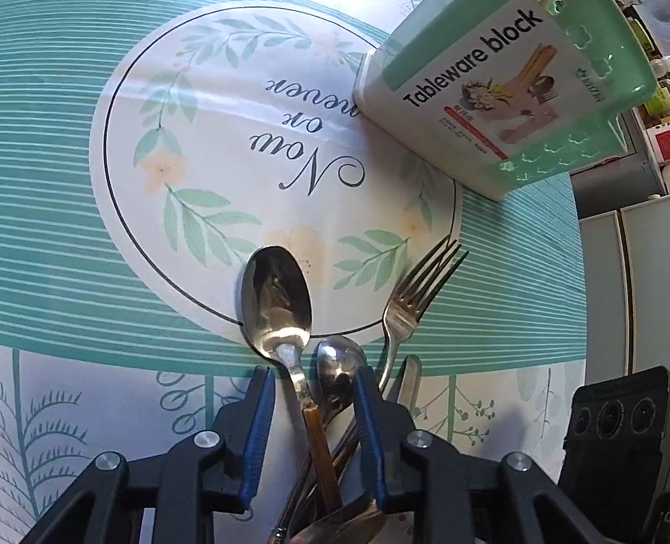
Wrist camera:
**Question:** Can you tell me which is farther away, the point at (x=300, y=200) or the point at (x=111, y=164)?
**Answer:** point at (x=300, y=200)

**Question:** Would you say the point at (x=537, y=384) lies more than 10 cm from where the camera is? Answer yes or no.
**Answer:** Yes

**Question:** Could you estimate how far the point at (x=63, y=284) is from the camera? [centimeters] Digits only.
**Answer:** 9.1

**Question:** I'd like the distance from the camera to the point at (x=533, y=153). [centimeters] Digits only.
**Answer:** 14.9

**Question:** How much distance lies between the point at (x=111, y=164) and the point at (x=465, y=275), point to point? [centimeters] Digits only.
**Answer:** 18.4

